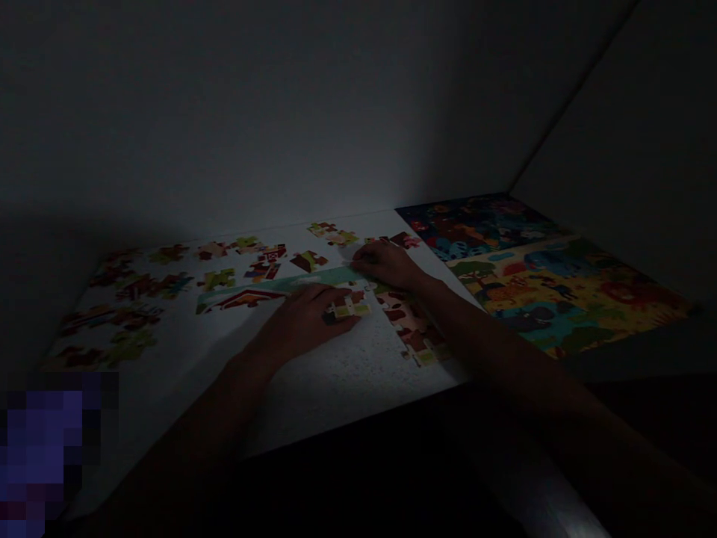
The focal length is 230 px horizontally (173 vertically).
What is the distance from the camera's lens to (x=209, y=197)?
1.634ft

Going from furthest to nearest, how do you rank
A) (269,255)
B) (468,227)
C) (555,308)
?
1. (468,227)
2. (269,255)
3. (555,308)

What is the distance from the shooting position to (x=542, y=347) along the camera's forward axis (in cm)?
29.4

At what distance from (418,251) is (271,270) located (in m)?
0.272

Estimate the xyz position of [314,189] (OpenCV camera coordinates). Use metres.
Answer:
(-0.095, -0.232, 0.517)

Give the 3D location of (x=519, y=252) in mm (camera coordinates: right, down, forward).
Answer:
(306, -41, 428)

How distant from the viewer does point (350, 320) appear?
31.8cm

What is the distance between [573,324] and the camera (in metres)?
0.317

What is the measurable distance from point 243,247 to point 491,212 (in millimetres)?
557

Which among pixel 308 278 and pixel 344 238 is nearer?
pixel 308 278

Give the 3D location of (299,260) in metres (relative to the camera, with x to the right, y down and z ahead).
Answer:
(-0.107, -0.021, 0.432)

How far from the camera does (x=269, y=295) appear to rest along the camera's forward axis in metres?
0.373

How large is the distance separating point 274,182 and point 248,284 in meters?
0.302

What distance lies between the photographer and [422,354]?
0.961 feet

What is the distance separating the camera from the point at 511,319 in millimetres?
327

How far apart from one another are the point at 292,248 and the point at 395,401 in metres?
0.361

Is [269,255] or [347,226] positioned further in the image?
[347,226]

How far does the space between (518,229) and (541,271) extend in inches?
5.84

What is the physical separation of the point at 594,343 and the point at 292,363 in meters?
0.396

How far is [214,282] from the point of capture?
400 mm

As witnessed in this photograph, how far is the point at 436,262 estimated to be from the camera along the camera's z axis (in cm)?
41.5

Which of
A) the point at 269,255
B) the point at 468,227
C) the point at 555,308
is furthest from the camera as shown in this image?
the point at 468,227

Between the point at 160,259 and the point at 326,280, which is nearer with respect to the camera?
the point at 326,280
